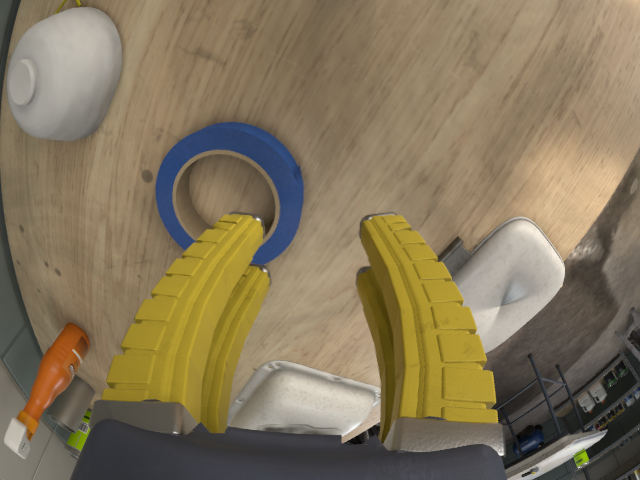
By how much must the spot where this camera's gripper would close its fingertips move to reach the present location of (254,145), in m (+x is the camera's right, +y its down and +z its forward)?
(-0.038, -0.069, 0.033)

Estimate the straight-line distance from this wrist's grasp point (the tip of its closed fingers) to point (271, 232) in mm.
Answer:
74

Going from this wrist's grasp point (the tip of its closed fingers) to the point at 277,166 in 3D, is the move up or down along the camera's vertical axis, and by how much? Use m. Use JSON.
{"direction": "up", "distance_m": 0.056}

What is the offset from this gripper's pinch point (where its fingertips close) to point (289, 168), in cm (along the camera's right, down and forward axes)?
(-1.6, -5.5, 4.1)

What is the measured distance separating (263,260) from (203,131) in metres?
0.106

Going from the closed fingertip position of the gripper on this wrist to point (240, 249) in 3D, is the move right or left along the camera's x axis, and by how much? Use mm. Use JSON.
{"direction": "left", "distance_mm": 28}

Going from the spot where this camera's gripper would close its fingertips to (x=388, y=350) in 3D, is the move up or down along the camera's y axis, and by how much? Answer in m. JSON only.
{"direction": "down", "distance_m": 0.034}

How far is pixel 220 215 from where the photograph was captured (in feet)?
0.767

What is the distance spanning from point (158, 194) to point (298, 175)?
0.107 metres

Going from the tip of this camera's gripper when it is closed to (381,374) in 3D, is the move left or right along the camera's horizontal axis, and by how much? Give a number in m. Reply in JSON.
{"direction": "right", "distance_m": 0.028}

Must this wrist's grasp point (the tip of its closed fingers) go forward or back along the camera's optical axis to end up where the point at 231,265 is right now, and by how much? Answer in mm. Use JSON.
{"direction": "back", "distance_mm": 38}

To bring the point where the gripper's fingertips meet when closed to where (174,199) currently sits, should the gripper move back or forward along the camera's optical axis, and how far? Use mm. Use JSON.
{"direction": "forward", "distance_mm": 53}

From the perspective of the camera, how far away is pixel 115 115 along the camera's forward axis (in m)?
0.187

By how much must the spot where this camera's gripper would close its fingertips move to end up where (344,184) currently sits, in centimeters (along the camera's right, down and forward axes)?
(2.2, -5.0, 7.2)

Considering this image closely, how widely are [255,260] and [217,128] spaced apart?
10.3 centimetres

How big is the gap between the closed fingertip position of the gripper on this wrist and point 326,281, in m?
0.123

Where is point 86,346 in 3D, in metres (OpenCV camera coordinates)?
(-0.355, 0.162, 0.332)

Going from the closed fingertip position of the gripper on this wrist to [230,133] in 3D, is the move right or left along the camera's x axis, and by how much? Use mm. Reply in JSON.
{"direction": "left", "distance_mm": 53}

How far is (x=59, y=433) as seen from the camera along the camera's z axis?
1.655 ft

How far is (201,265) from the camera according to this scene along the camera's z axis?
0.102 meters
